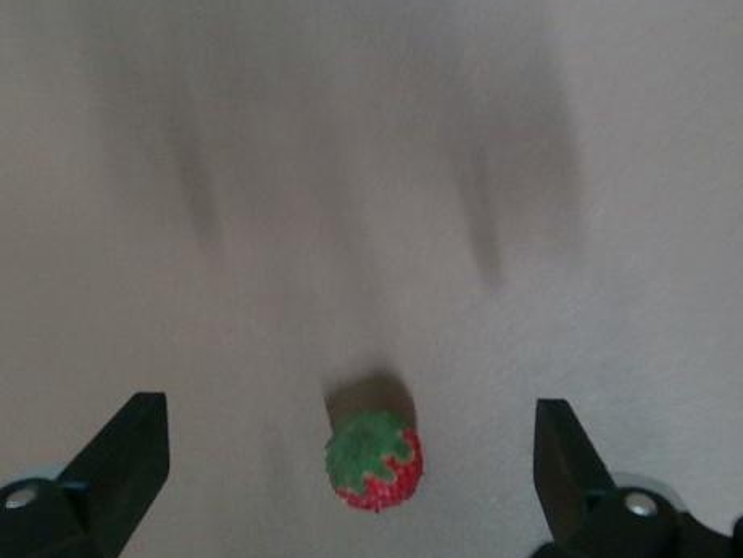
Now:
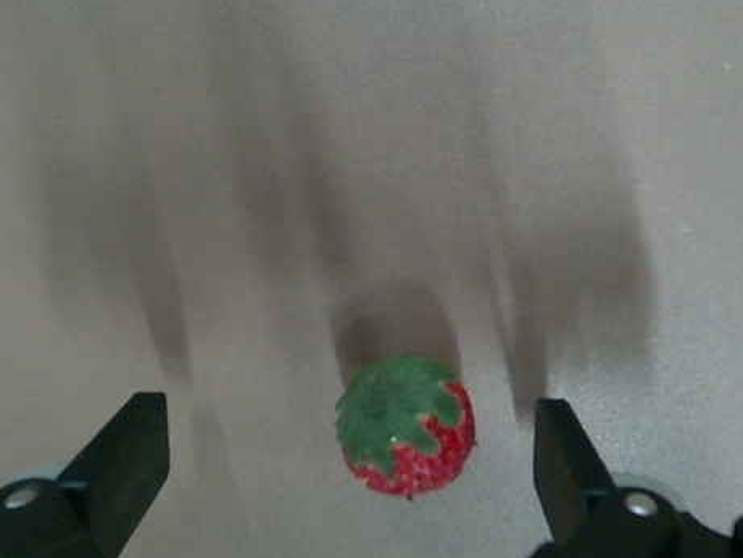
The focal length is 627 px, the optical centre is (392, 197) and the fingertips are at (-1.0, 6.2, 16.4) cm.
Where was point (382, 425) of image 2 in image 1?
[357, 462]
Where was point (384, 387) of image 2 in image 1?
[359, 435]
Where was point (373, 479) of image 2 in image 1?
[351, 499]
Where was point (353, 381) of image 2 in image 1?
[338, 428]
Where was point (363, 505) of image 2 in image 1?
[345, 515]
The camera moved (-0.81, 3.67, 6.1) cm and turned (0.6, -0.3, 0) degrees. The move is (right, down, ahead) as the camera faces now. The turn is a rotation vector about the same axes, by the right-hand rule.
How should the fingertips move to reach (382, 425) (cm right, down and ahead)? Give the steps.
Match in image 1: (357, 462)
Lens distortion: small
With the camera's turn undone = (357, 462) rotated by (-0.6, 0.3, 0) degrees = (360, 470)
Parallax in y = 470 - 425 = 45 px
Pixels from centre = 470 - 197 = 273 px
Depth = (focal length * move down - pixels from centre * move ahead) / parallax = (627 * 3.67 - 273 * 6.1) / 45 = (2301.09 - 1665.3) / 45 = 635.79 / 45 = 14.1 cm
Right of the camera = (x - centre x) * depth / focal length = (382 - 392) * 14.1 / 627 = -0.2 cm
Down from the camera = (y - centre y) * depth / focal length = (425 - 197) * 14.1 / 627 = 5.1 cm
From the fingertips = (right, down, depth) - fingertips = (-0.2, 5.1, 14.1) - (-1.0, 6.2, 16.4) = (0.8, -1.1, -2.3) cm
Between the fingers? maybe
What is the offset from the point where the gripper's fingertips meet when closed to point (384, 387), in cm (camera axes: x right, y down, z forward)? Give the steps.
Match in image 1: (359, 435)
Lens distortion: small
With the camera's turn undone = (359, 435) rotated by (-0.6, 0.3, 0) degrees = (362, 442)
Parallax in y = 442 - 387 = 55 px
Pixels from centre = 442 - 197 = 245 px
Depth = (focal length * move down - pixels from centre * move ahead) / parallax = (627 * 3.67 - 245 * 6.1) / 55 = (2301.09 - 1494.5) / 55 = 806.59 / 55 = 14.7 cm
Right of the camera = (x - centre x) * depth / focal length = (384 - 392) * 14.7 / 627 = -0.2 cm
Down from the camera = (y - centre y) * depth / focal length = (387 - 197) * 14.7 / 627 = 4.5 cm
From the fingertips = (right, down, depth) - fingertips = (-0.2, 4.5, 14.7) - (-1.0, 6.2, 16.4) = (0.8, -1.7, -1.7) cm
Between the fingers? no
